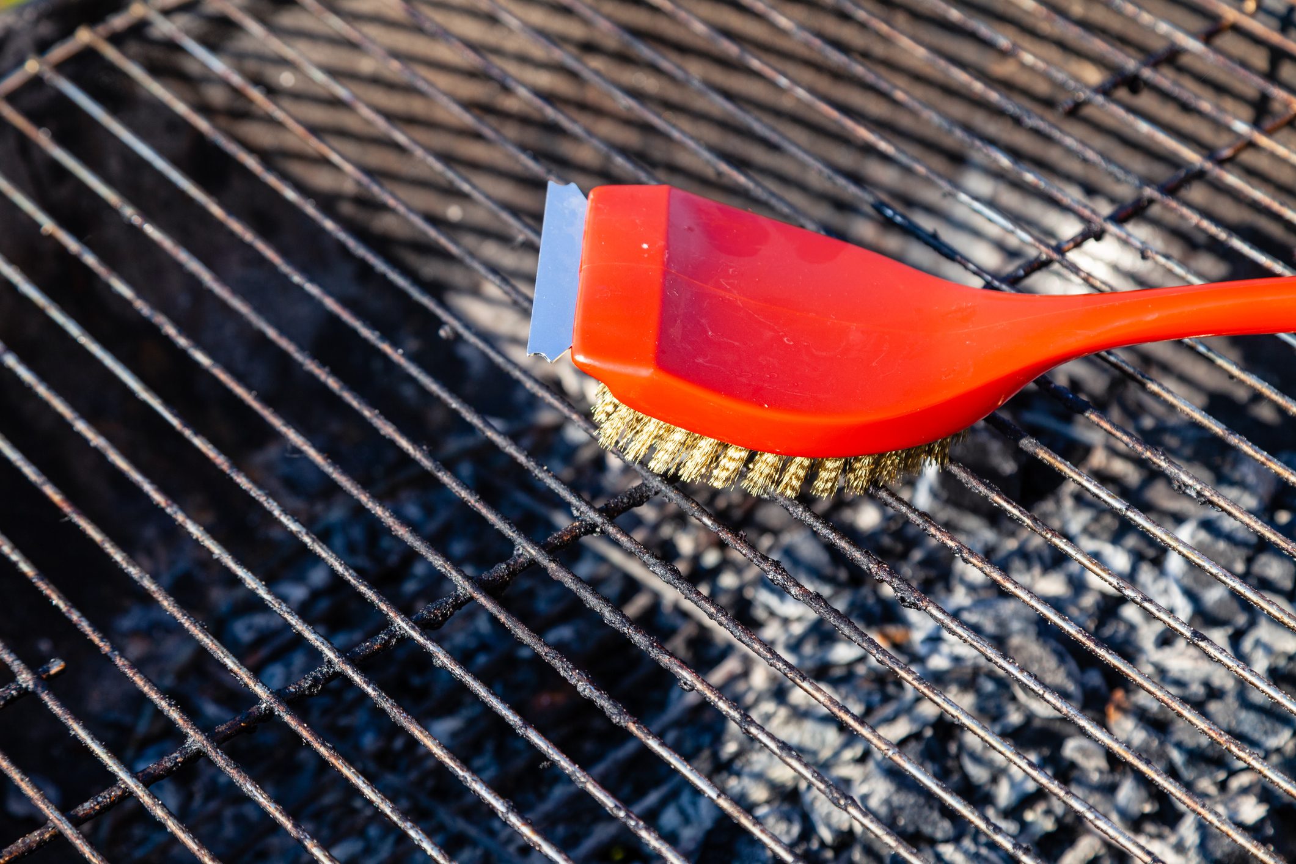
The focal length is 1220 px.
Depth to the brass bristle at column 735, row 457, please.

33.0 cm

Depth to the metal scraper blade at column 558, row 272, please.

31.4 cm

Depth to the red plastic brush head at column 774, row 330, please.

31.1 cm

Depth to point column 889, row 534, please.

40.6 cm

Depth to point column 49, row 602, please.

43.7 cm

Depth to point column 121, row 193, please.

45.6 cm

